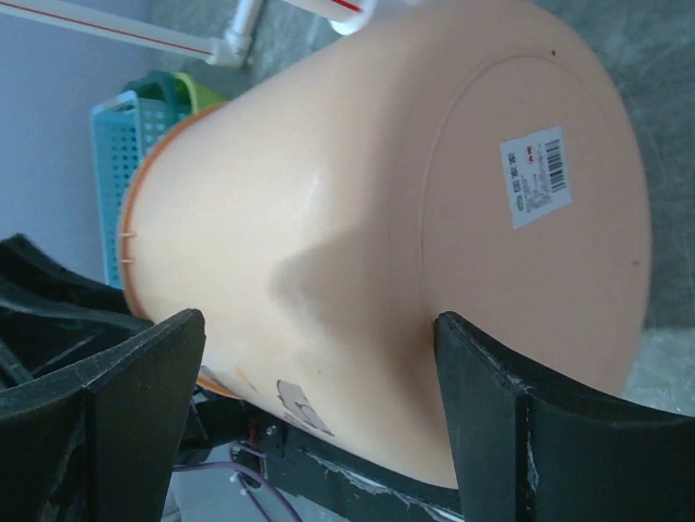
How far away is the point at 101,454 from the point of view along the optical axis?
3.32 inches

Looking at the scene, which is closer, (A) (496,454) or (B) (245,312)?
(A) (496,454)

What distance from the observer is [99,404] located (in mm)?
83

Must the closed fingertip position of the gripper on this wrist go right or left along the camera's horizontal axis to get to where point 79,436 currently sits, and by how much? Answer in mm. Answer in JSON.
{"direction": "left", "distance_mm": 35}

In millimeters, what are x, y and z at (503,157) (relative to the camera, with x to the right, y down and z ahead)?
(51, -34, 156)

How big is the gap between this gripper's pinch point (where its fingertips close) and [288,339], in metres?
0.01

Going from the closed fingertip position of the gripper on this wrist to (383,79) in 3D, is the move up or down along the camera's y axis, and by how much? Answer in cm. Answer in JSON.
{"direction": "up", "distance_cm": 7.0}

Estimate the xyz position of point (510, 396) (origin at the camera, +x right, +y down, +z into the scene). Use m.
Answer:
(0.028, 0.024, 0.083)

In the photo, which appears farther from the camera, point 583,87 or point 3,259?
point 3,259

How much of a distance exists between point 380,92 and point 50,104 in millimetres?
830

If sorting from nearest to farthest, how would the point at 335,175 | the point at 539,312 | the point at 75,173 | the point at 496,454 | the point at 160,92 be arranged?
the point at 496,454 → the point at 335,175 → the point at 539,312 → the point at 160,92 → the point at 75,173

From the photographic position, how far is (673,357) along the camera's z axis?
293mm

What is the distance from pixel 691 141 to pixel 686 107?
21mm

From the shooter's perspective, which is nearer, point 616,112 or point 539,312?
point 539,312

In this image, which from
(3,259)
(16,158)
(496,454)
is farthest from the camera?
(16,158)

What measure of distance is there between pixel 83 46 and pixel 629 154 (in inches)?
35.31

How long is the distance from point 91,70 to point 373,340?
2.910 feet

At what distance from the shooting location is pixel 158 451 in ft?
0.36

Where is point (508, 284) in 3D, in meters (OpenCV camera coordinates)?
(0.054, 0.008, 0.160)

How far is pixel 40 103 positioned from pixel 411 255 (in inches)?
33.26

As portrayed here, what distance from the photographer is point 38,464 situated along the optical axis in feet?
0.22

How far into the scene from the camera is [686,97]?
0.28 metres

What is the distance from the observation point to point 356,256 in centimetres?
13.2

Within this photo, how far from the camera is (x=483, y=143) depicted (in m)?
0.15

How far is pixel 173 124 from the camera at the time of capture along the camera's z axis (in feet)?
1.96

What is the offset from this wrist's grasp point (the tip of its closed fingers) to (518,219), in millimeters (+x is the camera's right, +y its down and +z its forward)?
(68, -32, 13)

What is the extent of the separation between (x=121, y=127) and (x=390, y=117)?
733 millimetres
